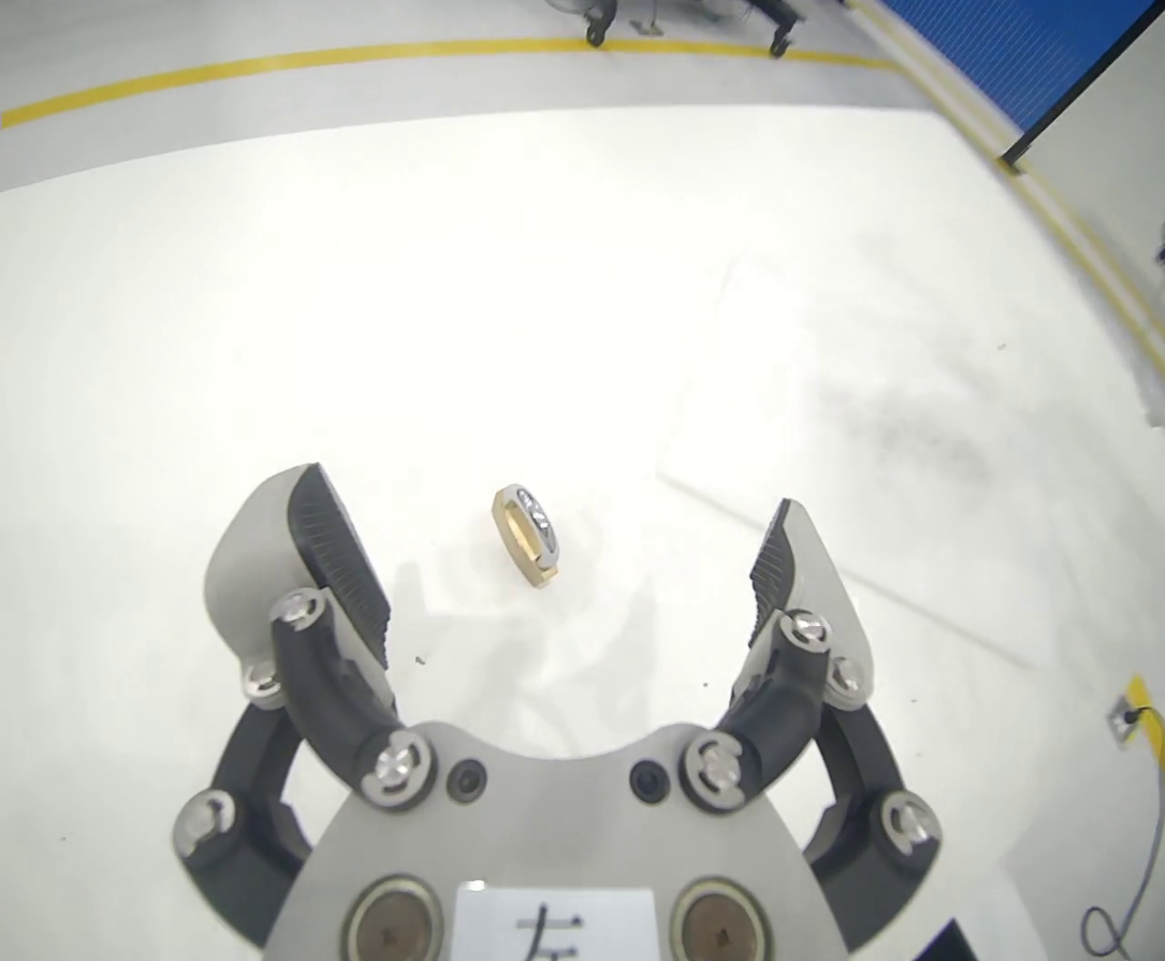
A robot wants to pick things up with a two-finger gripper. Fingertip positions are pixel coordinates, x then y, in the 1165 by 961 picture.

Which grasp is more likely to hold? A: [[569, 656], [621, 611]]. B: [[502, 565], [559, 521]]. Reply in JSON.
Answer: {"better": "B", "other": "misses"}

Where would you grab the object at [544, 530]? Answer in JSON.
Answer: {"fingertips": [[500, 553], [555, 517]]}

